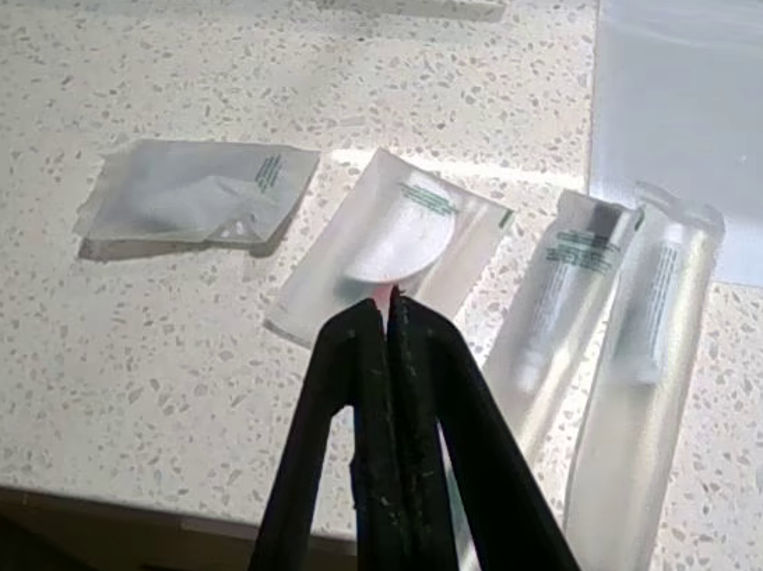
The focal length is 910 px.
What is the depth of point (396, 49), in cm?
42.3
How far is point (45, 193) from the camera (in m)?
0.402
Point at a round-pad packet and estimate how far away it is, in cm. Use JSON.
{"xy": [396, 247], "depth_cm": 37.4}
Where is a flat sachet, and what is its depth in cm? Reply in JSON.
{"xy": [197, 193], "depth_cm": 38.0}
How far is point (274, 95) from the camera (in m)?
0.417
